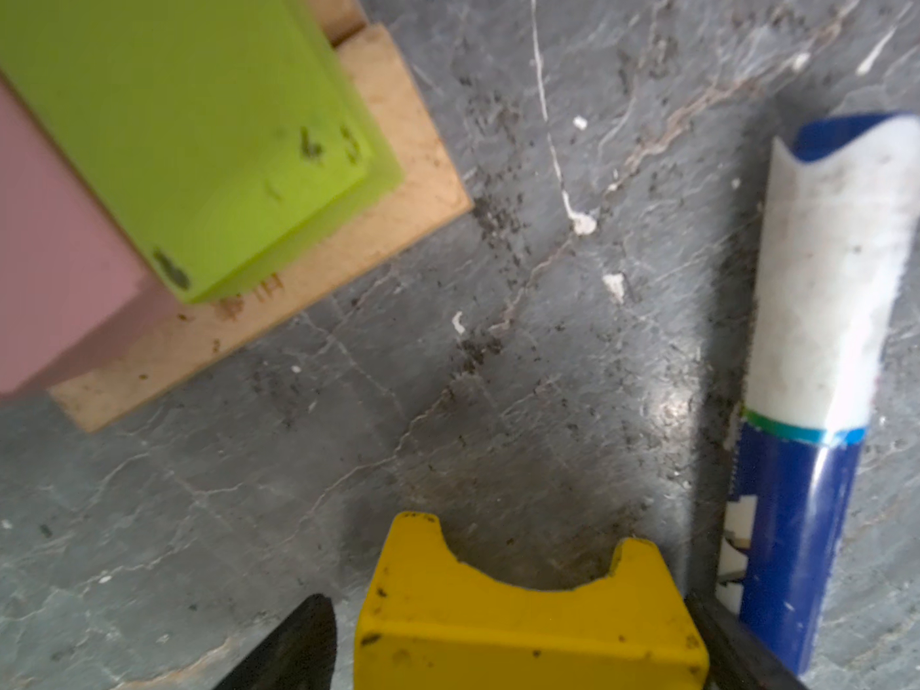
In the end effector's own frame, reaching the pink block at x=18, y=282 takes a move of 5.8 cm to the left, 7.3 cm up and 0.9 cm back.
The lateral shift required before the jaws line up with the lime-green block at x=197, y=105 is 3.3 cm to the left.
The up/down move of the end effector in its own frame that lines it up with the lime-green block at x=197, y=105 is 9.0 cm up.
